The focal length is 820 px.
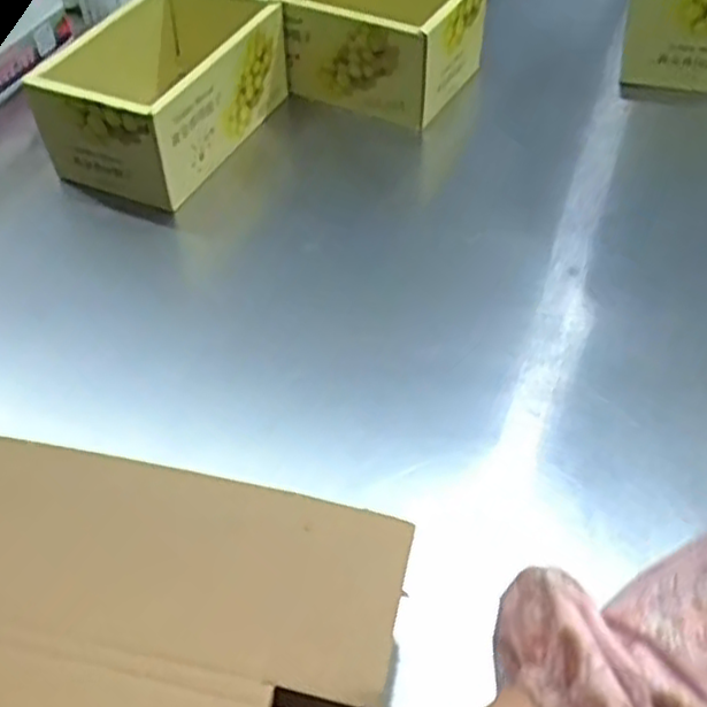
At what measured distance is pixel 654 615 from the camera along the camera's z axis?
28.5 cm

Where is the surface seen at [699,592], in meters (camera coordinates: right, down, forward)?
(0.119, 0.082, 0.288)

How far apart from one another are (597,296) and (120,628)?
0.454 meters

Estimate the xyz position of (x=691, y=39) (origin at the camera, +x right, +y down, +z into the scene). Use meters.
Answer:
(0.356, -0.331, 0.859)

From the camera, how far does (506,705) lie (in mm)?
284

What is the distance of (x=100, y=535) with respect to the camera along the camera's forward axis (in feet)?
1.433

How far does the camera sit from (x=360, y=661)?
394 millimetres

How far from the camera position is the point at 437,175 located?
2.843ft

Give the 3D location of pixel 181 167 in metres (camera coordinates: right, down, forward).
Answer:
(-0.160, -0.173, 0.759)

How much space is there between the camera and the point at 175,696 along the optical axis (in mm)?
397

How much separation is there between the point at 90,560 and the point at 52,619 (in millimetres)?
33

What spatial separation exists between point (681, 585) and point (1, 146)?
0.858 meters

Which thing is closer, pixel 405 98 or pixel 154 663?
pixel 154 663

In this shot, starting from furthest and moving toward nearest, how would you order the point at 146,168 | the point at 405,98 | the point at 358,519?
the point at 405,98 → the point at 146,168 → the point at 358,519

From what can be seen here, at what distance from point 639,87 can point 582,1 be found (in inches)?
7.03

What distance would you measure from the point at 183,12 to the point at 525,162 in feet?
1.320

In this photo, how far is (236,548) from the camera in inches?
17.03

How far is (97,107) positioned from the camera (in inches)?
28.08

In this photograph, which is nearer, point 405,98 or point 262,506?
point 262,506

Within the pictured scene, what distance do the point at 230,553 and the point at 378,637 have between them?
0.087m

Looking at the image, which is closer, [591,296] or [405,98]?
[591,296]

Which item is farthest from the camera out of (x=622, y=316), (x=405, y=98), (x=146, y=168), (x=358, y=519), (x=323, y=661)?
(x=405, y=98)

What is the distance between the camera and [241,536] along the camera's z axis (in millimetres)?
437
